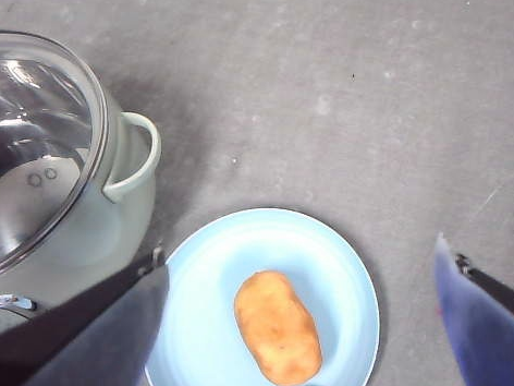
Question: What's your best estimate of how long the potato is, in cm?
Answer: 9.1 cm

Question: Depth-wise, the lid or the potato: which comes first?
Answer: The potato

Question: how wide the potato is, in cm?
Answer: 5.4 cm

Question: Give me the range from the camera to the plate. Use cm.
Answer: 45.7 cm

